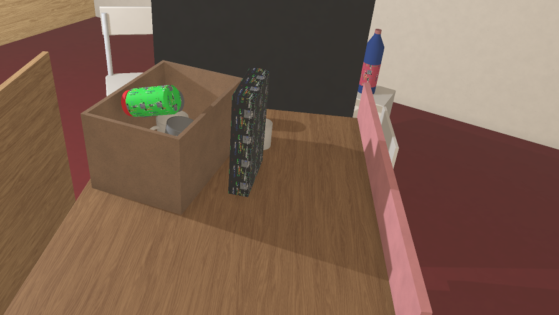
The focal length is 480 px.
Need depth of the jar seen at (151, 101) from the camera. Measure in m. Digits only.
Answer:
1.20
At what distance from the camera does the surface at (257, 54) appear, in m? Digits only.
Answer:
1.83
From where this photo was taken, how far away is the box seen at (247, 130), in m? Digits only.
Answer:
1.17
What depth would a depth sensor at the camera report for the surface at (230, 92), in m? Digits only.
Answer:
1.32
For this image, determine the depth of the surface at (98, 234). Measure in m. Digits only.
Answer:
1.12
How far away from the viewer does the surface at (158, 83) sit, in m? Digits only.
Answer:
1.43
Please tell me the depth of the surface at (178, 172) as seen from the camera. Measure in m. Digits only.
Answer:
1.13
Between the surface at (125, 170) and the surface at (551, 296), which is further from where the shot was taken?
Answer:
surface at (551, 296)
